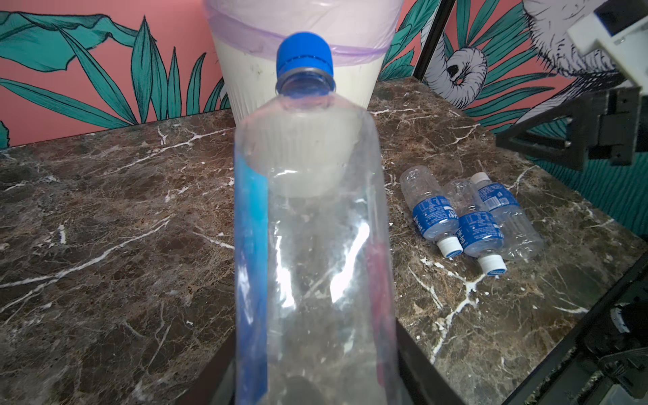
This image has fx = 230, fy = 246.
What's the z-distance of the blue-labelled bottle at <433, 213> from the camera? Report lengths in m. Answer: approximately 0.379 metres
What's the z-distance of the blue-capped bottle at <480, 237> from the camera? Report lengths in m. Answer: approximately 0.361 metres
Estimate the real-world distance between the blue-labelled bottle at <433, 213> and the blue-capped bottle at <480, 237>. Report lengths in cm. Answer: approximately 7.7 centimetres
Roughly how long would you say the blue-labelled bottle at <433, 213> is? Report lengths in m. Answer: approximately 0.163 metres
